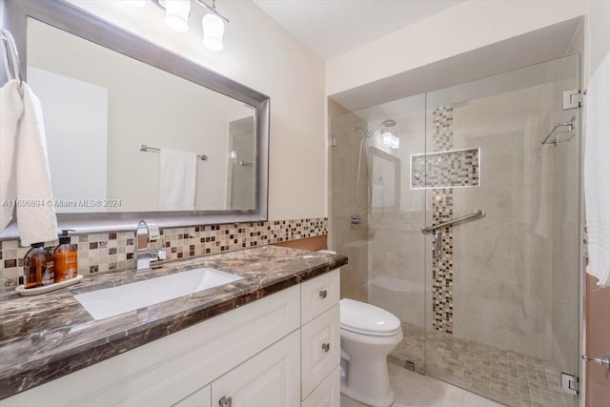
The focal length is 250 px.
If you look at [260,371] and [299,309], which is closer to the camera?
[260,371]

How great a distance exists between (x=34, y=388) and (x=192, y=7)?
153 cm

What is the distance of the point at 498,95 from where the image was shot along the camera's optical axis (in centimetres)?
203

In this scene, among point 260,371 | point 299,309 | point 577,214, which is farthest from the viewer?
point 577,214

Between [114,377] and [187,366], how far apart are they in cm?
15

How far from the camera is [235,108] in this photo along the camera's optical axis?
4.64 ft

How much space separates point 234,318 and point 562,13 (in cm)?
210

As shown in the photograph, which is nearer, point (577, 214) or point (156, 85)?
point (156, 85)

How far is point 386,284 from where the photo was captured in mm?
2389

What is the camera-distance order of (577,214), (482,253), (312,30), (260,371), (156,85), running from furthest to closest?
(482,253) > (312,30) > (577,214) > (156,85) > (260,371)

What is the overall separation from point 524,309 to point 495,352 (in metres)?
0.41

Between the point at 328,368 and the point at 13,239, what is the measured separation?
1212 millimetres

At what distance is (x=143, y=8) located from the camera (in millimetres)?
1054

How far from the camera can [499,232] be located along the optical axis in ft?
6.71

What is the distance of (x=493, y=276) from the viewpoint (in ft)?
6.79

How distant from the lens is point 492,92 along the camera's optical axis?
201cm

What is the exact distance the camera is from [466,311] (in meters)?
2.15

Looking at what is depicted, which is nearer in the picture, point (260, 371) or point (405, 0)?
point (260, 371)

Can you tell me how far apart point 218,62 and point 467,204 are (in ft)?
7.18

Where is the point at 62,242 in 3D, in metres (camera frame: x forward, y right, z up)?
(0.82, -0.80, -0.13)

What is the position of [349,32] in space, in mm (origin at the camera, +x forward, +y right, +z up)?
(1789, 319, 1228)

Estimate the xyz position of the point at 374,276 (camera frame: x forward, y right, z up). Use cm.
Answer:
(246, 68, -72)

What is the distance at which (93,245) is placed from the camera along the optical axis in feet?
3.00
